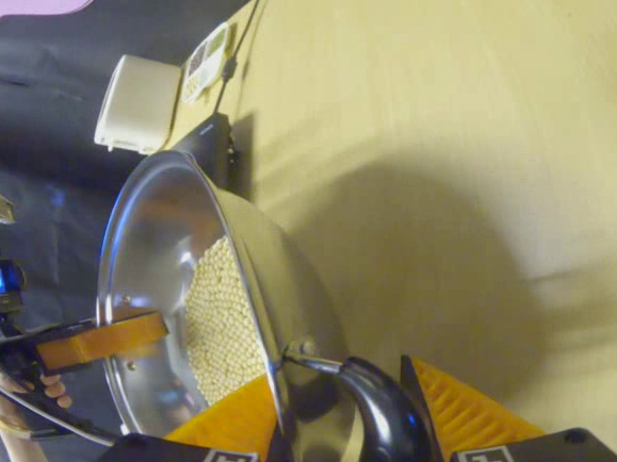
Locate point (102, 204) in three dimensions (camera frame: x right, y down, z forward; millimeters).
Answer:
(-636, -84, 913)

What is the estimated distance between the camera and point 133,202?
258mm

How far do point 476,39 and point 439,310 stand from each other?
0.816 ft

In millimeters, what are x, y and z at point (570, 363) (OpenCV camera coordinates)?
(165, 101, 157)

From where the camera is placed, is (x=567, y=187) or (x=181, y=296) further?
(x=181, y=296)

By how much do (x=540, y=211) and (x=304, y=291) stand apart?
0.16 meters

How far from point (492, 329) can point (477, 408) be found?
5.23 inches

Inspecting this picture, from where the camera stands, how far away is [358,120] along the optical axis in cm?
30.3

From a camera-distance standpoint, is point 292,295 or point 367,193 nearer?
point 292,295

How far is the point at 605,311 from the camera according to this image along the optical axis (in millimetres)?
145

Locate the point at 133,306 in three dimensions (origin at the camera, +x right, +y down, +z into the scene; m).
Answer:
(-0.171, 0.082, 0.295)

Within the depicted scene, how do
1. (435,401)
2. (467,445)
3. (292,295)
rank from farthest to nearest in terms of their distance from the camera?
(292,295), (435,401), (467,445)

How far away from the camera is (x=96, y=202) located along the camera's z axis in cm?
89.9

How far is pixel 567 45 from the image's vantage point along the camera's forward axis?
0.16 m

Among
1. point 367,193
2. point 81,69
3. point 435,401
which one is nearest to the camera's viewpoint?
point 435,401

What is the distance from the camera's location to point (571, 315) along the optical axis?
0.16 meters

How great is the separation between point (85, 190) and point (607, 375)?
116.8 cm

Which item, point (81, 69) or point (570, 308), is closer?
point (570, 308)

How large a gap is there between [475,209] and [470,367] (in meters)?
0.13

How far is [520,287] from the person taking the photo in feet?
0.62

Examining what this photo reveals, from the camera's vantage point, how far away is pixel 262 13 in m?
0.47

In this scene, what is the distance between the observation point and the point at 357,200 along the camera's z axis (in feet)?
0.98

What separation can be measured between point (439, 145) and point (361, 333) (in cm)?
19.1
